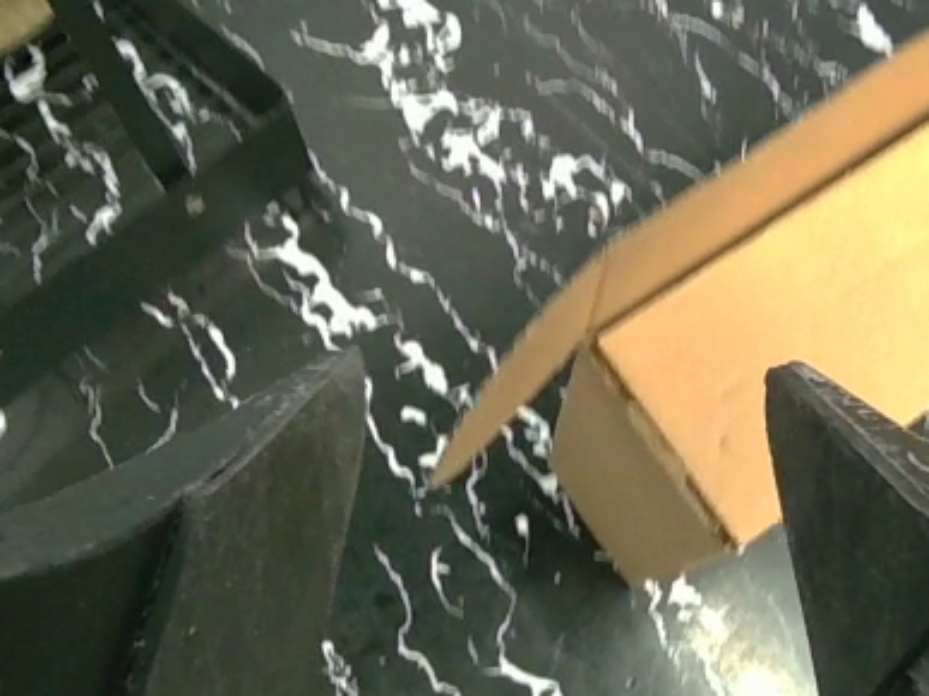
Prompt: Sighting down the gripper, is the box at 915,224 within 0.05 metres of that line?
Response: No.

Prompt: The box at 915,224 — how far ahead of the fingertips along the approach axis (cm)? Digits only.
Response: 8.5

